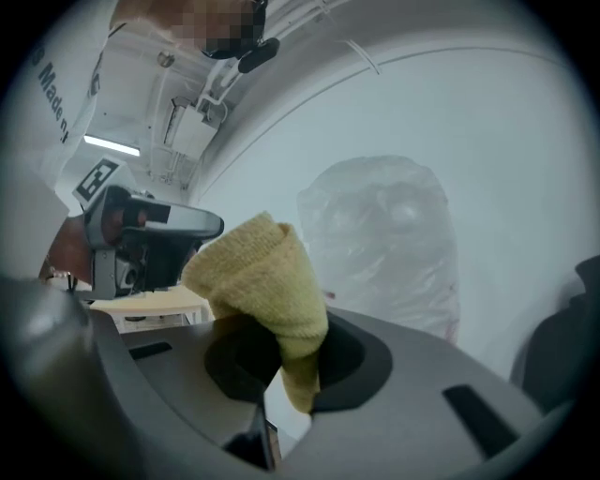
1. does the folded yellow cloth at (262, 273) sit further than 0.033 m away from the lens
Yes.
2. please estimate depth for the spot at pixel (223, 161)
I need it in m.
1.368 m.
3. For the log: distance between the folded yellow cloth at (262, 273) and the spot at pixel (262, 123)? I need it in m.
1.310 m.
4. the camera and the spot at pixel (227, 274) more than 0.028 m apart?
Yes.
